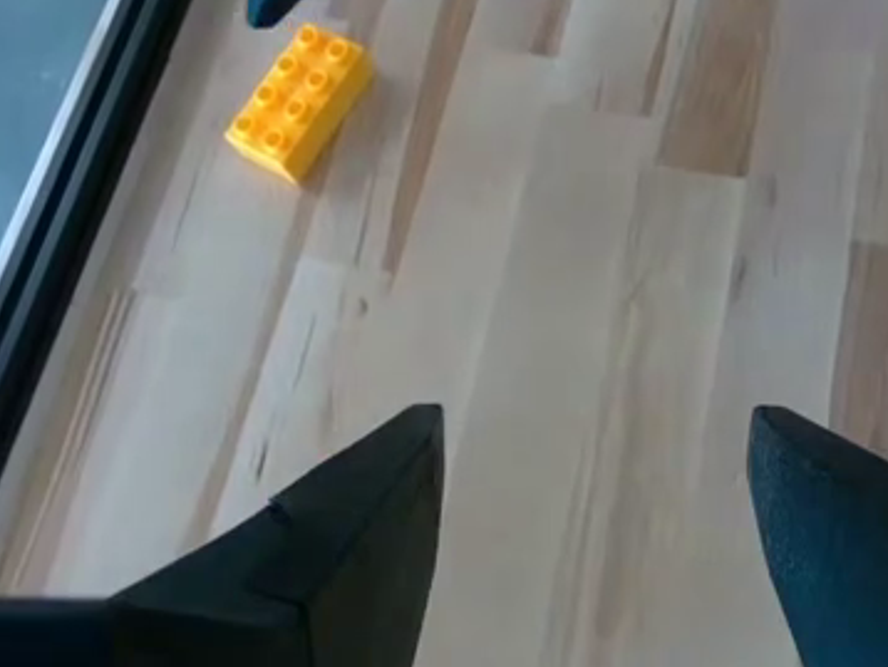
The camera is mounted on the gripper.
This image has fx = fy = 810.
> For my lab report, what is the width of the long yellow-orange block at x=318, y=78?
~3.7 centimetres.
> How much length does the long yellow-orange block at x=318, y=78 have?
~6.6 centimetres.
